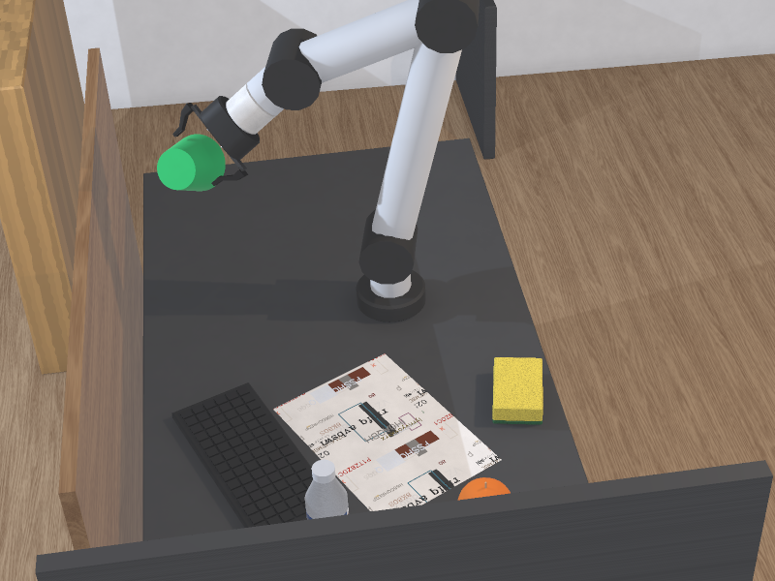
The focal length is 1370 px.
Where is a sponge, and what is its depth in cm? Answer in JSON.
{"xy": [517, 390], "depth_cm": 206.9}
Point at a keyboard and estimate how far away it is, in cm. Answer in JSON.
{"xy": [248, 456], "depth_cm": 200.7}
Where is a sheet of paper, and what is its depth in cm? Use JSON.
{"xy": [387, 436], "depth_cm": 205.3}
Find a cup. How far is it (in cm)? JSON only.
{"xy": [192, 164], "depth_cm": 210.8}
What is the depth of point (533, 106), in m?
4.064
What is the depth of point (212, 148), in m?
2.166
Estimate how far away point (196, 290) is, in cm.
234.3
